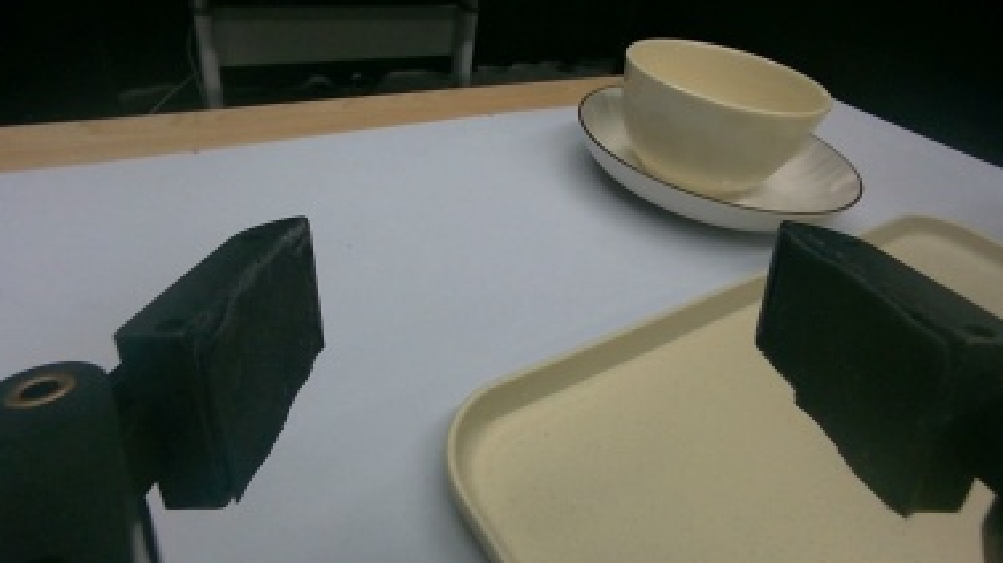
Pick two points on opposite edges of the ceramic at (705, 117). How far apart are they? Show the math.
Actual size ≈ 10.5 cm
Edges: (623, 97), (806, 143)
Size in the image = √((806 - 623)² + (143 - 97)²) = 189 px
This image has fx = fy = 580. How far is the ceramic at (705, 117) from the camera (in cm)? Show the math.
Depth = focal length · actual size / size in the image = 580 · 10.5 / 189 = 32.2 cm
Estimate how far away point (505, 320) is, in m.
0.251
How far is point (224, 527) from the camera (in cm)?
16.3
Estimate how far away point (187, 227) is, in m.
0.268
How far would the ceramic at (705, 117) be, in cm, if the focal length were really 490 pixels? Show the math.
Depth = focal length · actual size / size in the image = 490 · 10.5 / 189 = 27.2 cm
